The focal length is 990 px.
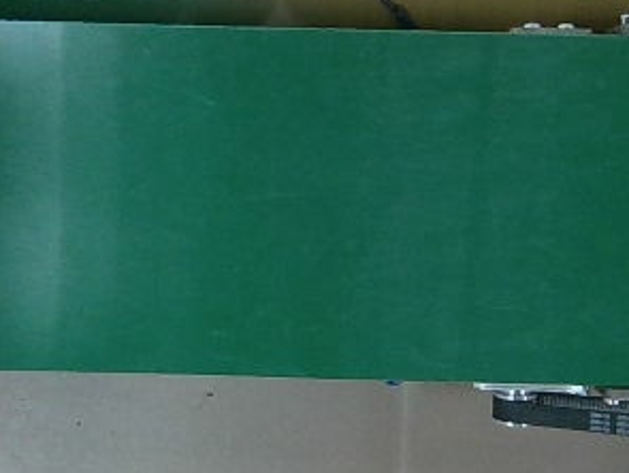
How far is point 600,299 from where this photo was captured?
0.417 metres

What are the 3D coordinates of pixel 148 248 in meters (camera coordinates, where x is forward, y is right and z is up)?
(0.421, -0.070, -0.005)

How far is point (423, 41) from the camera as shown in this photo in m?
0.407

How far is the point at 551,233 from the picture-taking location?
1.361 feet

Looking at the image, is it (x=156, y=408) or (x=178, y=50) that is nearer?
(x=178, y=50)

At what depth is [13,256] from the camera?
423 mm

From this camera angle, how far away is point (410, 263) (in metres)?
0.418

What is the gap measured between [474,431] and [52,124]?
0.254 metres

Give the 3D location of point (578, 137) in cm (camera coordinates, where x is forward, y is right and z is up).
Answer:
(41.0, 11.1, 4.2)

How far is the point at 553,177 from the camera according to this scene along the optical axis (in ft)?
1.353

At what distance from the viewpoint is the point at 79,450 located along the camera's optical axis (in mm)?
506

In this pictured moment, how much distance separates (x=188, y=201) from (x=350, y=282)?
7.7cm

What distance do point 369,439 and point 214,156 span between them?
176mm

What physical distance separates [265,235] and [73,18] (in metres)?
0.155

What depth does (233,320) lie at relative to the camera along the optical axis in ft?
1.390

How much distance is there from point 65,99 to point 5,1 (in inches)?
3.63

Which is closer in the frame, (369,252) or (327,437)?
(369,252)

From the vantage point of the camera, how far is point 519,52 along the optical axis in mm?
407

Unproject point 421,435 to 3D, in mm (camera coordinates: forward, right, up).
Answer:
(500, 54, -101)

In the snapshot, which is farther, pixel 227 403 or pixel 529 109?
pixel 227 403

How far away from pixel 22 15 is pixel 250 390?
0.215 meters
